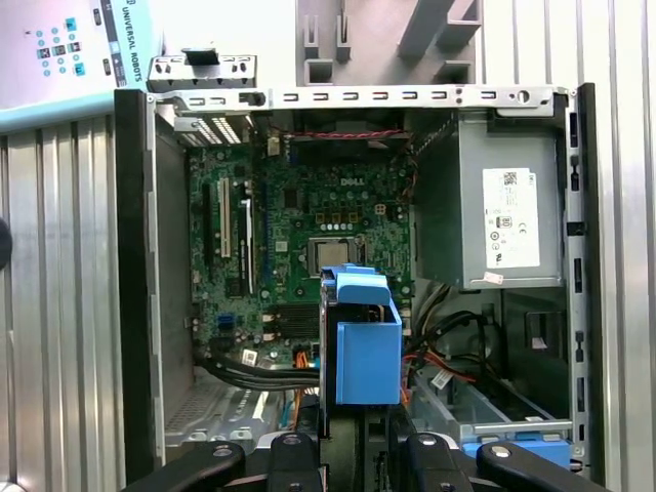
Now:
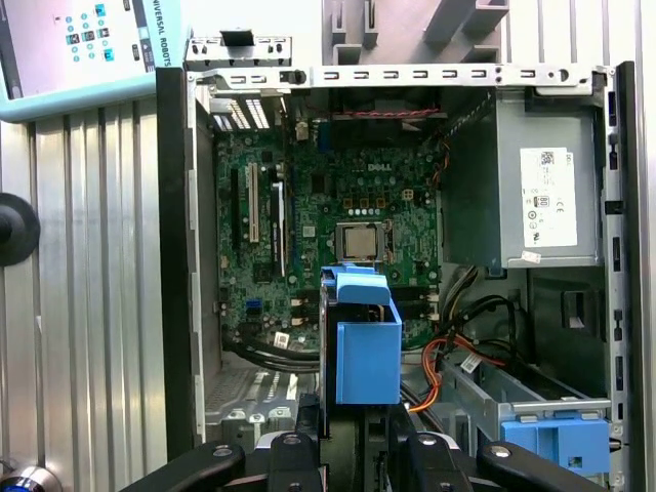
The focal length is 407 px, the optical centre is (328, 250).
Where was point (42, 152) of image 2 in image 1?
[14, 165]
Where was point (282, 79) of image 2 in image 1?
[242, 100]
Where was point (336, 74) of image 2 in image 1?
[296, 95]
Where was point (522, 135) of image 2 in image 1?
[484, 156]
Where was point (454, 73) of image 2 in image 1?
[414, 94]
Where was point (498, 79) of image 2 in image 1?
[459, 100]
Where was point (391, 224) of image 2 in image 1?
[363, 239]
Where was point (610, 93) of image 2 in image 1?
[571, 115]
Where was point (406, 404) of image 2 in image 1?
hidden
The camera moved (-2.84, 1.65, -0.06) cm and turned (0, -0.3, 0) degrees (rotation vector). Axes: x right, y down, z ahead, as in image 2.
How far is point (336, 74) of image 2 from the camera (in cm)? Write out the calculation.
Match in image 1: (296, 95)
Lens distortion: small
Corrected for the turn = (296, 95) rotated by (0, 0.3, 0) degrees = (298, 95)
Shift in x = 298 - 336 = -38 px
Pixels from centre = 298 - 328 = -30 px
Depth = (focal length * move right - pixels from centre * move ahead) / shift = (407 * (-2.84) - (-30) * (-0.06)) / (-38) = (-1155.88 - 1.8) / (-38) = -1157.68 / (-38) = 30.5 cm
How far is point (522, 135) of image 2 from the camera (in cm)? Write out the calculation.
Match in image 1: (484, 156)
Lens distortion: small
Corrected for the turn = (484, 156) rotated by (0, 0.3, 0) degrees = (486, 156)
Shift in x = 486 - 522 = -36 px
Pixels from centre = 486 - 328 = 158 px
Depth = (focal length * move right - pixels from centre * move ahead) / shift = (407 * (-2.84) - 158 * (-0.06)) / (-36) = (-1155.88 - (-9.48)) / (-36) = -1146.4 / (-36) = 31.8 cm
